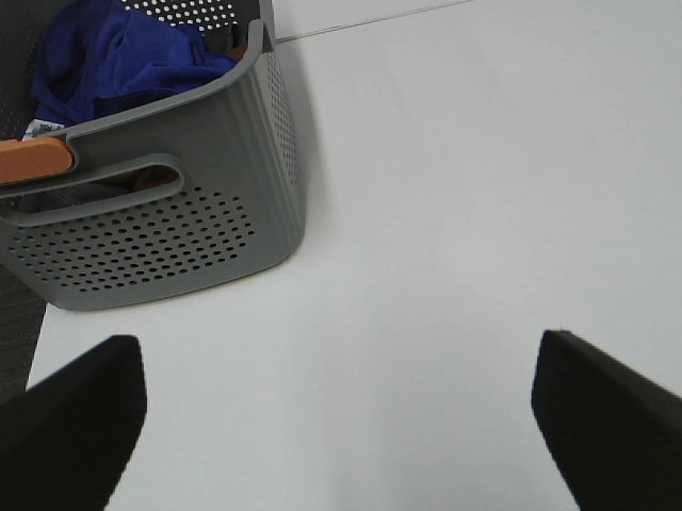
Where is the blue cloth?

in the basket

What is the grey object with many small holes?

a plastic basket

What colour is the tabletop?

white

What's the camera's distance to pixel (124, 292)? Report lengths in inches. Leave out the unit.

16.9

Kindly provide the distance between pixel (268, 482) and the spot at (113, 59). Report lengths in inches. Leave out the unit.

16.8

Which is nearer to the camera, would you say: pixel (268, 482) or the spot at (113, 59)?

pixel (268, 482)

